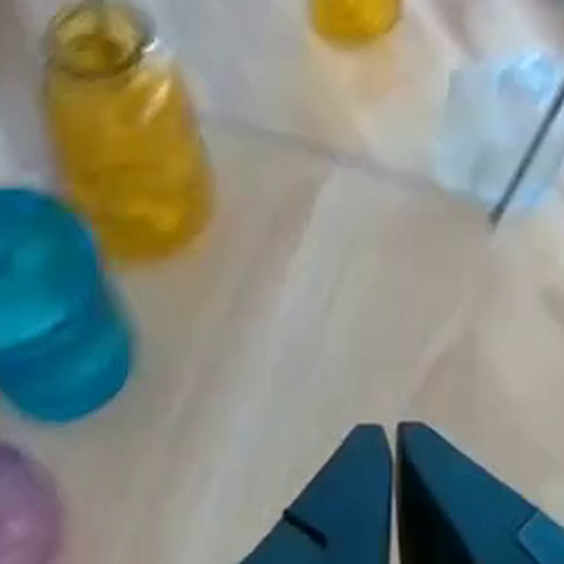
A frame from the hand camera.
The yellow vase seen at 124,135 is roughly 5.6 cm across.
